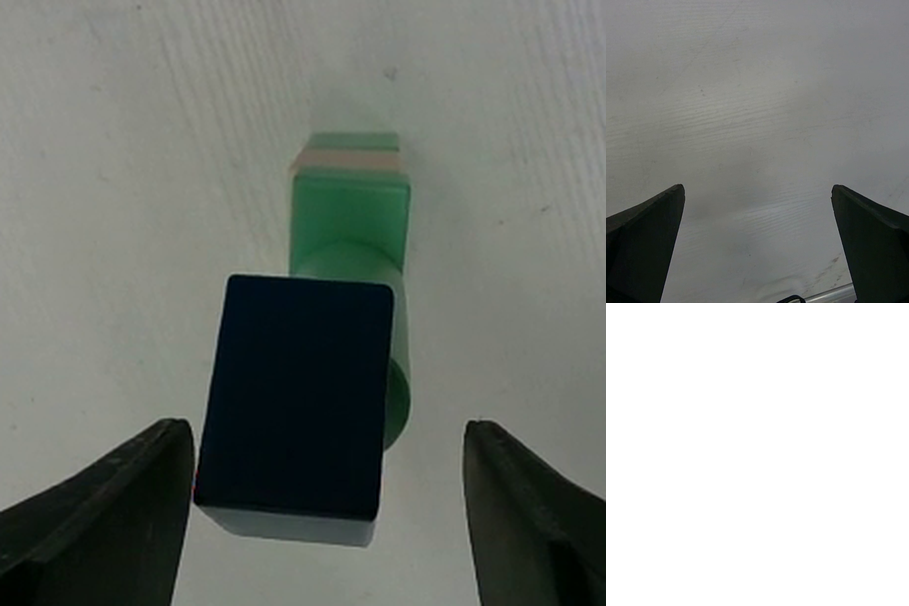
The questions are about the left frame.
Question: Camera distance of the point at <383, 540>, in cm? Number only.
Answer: 31.2

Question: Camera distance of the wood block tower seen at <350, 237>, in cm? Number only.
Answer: 19.3

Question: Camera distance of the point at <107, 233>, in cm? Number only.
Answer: 27.9

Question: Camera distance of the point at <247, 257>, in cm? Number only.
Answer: 27.6

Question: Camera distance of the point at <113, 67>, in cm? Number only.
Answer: 25.9

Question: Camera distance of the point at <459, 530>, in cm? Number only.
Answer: 30.6

